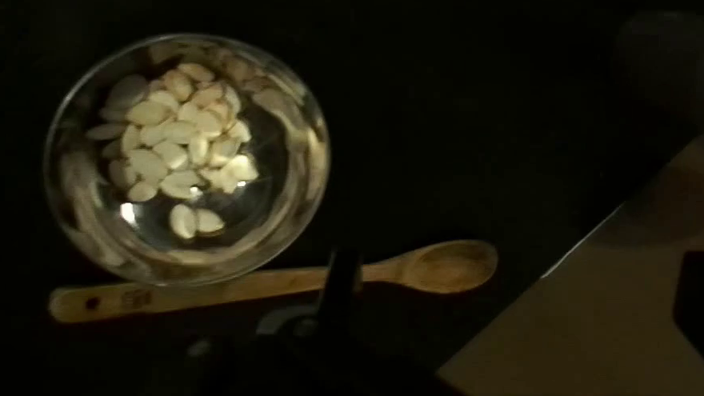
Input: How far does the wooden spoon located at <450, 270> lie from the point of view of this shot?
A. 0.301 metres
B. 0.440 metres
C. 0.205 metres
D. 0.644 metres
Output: B. 0.440 metres
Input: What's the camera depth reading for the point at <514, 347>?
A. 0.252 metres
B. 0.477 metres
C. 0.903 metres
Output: B. 0.477 metres
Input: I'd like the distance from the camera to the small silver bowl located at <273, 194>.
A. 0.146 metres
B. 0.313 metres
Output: B. 0.313 metres
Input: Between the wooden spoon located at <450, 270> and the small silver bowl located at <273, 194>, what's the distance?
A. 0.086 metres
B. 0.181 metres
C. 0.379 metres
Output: B. 0.181 metres
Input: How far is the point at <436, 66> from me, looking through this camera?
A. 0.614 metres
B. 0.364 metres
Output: B. 0.364 metres
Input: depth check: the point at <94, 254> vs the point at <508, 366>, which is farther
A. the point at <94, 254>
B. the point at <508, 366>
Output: B. the point at <508, 366>
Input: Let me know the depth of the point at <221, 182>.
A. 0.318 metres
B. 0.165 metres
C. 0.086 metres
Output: A. 0.318 metres
